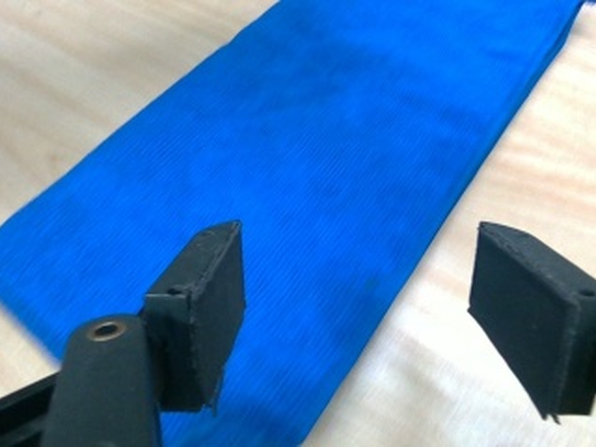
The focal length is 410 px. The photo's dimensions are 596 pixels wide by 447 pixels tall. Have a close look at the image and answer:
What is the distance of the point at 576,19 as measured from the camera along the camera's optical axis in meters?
0.226

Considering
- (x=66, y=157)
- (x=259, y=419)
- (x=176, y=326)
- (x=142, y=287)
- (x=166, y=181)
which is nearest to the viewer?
(x=176, y=326)

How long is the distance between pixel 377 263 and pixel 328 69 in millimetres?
117

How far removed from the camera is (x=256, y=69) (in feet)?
0.721

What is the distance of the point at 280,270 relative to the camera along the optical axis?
0.518 feet

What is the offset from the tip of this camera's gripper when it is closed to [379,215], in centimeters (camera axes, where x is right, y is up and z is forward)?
(1.8, 1.0, 5.8)

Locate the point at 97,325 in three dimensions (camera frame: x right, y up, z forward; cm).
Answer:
(-3.3, -1.7, 6.8)

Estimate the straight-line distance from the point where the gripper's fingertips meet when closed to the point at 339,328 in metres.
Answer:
0.046

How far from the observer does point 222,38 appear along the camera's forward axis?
0.800 ft

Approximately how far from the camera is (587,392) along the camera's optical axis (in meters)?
0.068

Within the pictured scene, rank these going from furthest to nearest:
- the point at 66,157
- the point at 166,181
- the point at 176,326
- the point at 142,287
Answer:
the point at 66,157 → the point at 166,181 → the point at 142,287 → the point at 176,326

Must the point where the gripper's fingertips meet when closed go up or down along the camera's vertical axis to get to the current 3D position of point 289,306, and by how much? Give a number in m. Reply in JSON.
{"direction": "down", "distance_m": 0.024}

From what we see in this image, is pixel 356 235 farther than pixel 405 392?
Yes

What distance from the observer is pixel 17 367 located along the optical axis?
153 mm

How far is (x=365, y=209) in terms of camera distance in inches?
6.76

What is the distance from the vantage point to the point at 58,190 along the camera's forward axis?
18.1 cm

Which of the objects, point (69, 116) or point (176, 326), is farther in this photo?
point (69, 116)

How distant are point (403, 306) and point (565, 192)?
90mm

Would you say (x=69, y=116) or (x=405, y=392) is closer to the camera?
(x=405, y=392)

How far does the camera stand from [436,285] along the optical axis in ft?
0.502

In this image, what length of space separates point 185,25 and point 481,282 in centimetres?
23.9

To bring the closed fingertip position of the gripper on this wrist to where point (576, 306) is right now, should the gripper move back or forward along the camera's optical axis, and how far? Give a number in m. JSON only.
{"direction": "back", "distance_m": 0.048}

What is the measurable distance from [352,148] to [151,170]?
0.092m

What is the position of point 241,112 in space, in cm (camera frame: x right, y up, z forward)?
(-2.8, 5.5, 20.4)

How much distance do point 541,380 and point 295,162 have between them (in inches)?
5.41

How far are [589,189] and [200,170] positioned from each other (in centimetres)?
17.2

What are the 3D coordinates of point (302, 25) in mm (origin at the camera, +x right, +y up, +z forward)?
(3, 117, 237)
